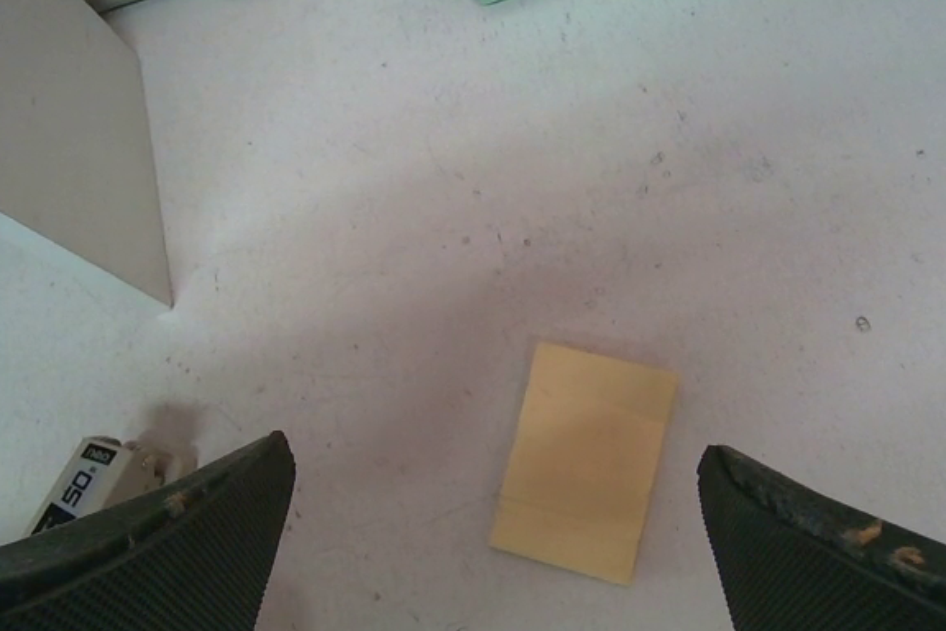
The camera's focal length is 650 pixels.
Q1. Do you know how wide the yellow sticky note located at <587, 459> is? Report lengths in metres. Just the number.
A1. 0.051

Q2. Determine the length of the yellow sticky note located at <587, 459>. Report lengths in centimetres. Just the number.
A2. 7.5

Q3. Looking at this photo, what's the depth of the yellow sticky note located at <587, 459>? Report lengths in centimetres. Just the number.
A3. 22.9

